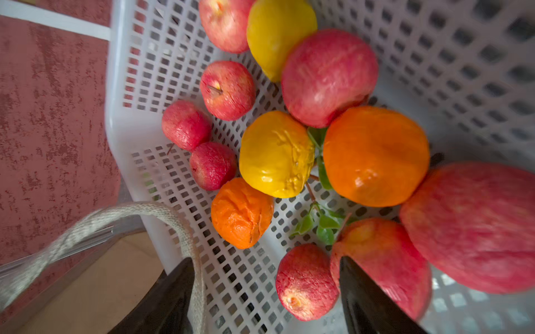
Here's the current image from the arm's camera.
To line up with the gripper, the orange toy fruit near (376, 145) should be shifted sideways, as seen in the image, to the left.
Sideways direction for the white basket near (456, 50) to reach alignment with the gripper, in image terms: left.
The vertical direction in the image that takes the gripper away from the orange toy fruit near (376, 145) is down.
The vertical direction in the picture that takes the orange toy fruit near (376, 145) to the white basket near (456, 50) is up.
